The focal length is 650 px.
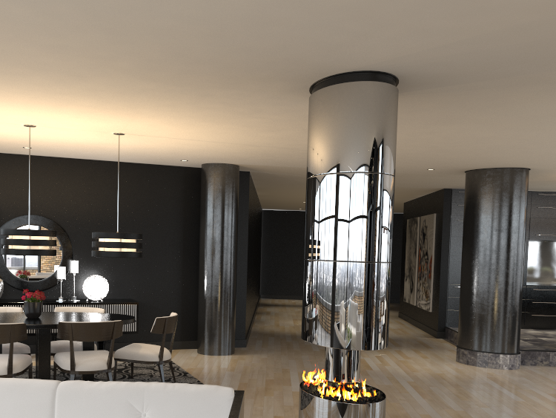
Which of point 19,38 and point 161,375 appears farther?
point 161,375

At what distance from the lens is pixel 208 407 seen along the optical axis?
3.40 meters

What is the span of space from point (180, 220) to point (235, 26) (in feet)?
20.9

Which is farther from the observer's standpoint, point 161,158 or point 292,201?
point 292,201

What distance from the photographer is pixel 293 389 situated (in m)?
7.11

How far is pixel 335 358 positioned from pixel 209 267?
4.86m

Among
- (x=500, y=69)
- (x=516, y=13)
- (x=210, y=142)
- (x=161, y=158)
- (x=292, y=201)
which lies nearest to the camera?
(x=516, y=13)

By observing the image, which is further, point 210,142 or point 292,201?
point 292,201

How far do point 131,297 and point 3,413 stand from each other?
6105 millimetres

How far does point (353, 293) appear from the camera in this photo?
14.3ft

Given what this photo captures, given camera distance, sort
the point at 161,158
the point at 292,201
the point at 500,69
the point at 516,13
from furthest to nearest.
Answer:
the point at 292,201
the point at 161,158
the point at 500,69
the point at 516,13

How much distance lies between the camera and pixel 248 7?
3365 millimetres

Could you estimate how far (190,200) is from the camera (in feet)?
32.4

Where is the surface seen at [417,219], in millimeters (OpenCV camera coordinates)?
(2953, 229, 13970)

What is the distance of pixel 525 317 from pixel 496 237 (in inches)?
144

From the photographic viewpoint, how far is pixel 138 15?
3.52m

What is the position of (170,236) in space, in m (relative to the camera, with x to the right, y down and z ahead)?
(-1.59, 0.41, 9.72)

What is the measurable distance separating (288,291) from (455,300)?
8.73 meters

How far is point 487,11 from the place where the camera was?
334cm

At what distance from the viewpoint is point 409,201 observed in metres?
15.1

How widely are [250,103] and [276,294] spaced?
14986 millimetres

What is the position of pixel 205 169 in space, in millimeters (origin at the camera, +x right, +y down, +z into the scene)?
(-1030, -551, 9436)

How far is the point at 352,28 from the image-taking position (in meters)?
3.63
